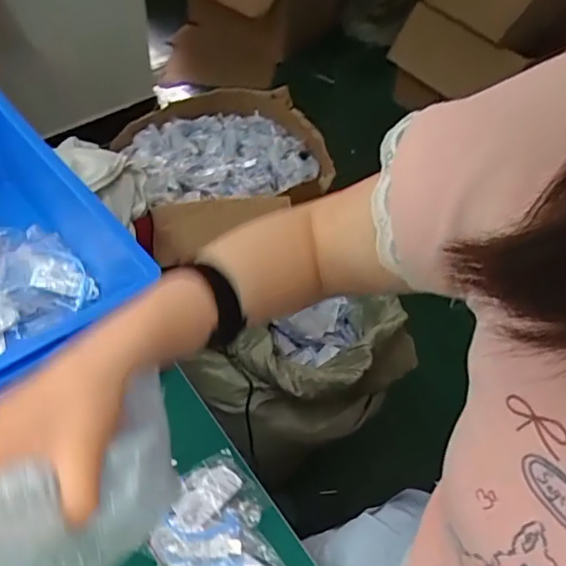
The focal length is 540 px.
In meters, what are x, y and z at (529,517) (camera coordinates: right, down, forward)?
(0.100, 0.097, 0.230)

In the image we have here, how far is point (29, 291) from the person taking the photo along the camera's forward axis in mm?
661

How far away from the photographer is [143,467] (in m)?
0.293

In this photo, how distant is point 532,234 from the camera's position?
0.680 ft

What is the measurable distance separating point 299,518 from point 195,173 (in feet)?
2.980

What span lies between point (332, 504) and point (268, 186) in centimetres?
80.9

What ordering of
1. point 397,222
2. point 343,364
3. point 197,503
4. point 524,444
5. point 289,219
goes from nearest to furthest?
point 524,444 < point 397,222 < point 289,219 < point 197,503 < point 343,364

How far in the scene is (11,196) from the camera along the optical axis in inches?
32.62

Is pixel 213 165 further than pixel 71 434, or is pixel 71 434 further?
pixel 213 165

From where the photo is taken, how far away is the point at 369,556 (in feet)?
1.476

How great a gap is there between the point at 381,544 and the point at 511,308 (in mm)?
321

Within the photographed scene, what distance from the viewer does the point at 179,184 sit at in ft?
4.648

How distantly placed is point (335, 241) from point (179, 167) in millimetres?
1128

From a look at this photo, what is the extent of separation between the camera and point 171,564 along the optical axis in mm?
477

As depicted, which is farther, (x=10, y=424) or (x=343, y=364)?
(x=343, y=364)

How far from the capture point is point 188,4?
2.518 m

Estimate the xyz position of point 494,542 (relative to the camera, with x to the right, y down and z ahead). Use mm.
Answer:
(92, 114, 242)

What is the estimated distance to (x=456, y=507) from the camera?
10.75 inches

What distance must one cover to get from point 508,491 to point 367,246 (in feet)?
0.670

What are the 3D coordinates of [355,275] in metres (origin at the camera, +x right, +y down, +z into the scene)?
(0.047, -0.002, 0.405)

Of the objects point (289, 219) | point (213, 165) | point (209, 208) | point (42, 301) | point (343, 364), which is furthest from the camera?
point (213, 165)

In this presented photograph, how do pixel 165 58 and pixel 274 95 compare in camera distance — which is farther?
pixel 165 58

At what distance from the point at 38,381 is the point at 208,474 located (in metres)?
0.310
